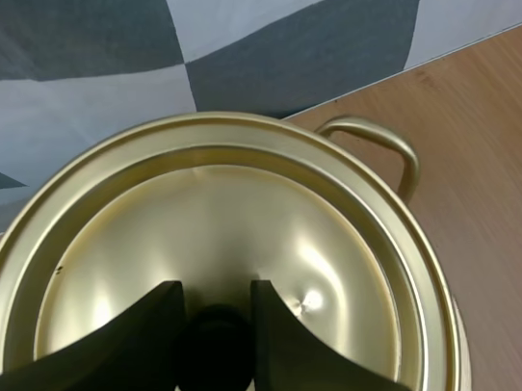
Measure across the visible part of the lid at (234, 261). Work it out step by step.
Actual size ~ 15.8 cm
Endpoints: (3, 238), (443, 282)
Size in pixels = sqrt((443 - 3)**2 + (282 - 238)**2) = 442 px
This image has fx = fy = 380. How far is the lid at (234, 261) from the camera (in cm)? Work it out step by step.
Depth = focal length * actual size / size in pixels = 380 * 15.8 / 442 = 13.6 cm
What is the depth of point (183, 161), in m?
0.15
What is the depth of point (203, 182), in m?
0.15
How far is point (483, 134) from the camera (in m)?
0.27
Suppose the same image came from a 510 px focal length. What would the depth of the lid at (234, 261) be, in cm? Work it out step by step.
Depth = focal length * actual size / size in pixels = 510 * 15.8 / 442 = 18.2 cm
